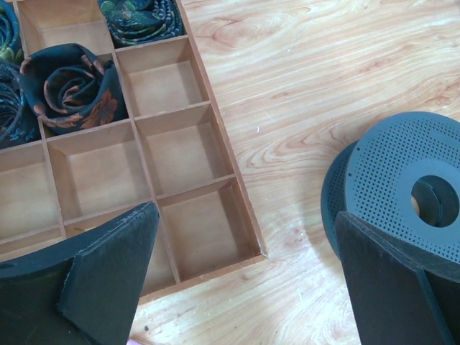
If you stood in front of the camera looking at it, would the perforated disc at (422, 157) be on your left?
Yes.
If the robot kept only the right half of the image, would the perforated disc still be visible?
Yes.
